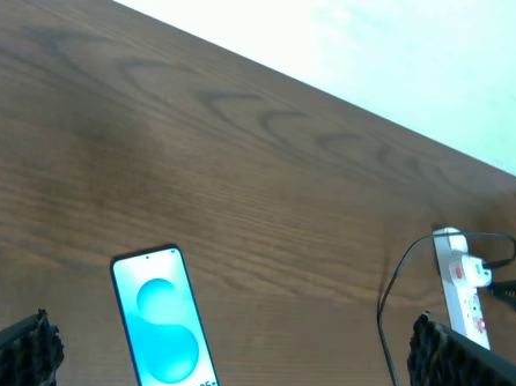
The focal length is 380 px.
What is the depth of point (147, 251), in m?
0.396
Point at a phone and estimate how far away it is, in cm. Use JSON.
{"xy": [168, 342], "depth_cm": 36.7}
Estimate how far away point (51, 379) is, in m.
0.094
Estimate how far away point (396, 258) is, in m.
0.587
